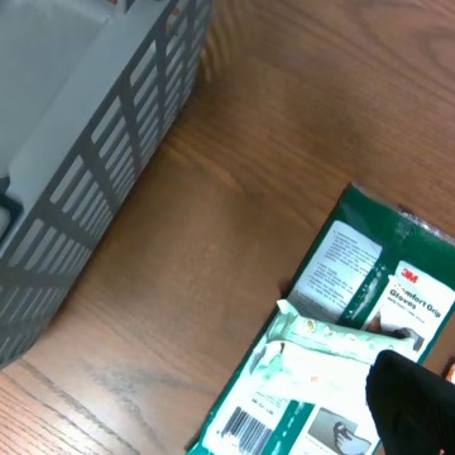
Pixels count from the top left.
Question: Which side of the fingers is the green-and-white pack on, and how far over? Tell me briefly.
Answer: 7.8 inches right to line up with the green-and-white pack.

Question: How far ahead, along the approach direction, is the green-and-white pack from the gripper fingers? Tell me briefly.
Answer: Estimated 9.9 inches.

